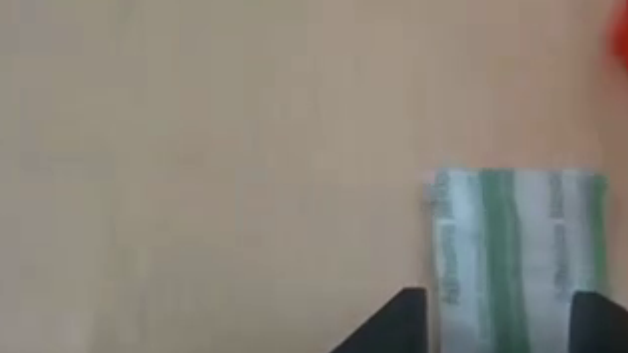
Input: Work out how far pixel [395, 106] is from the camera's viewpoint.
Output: 13.5 centimeters.
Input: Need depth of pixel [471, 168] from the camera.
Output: 12.9 centimeters.
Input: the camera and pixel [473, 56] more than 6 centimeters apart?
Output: Yes.
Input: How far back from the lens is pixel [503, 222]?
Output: 12.3 centimeters.
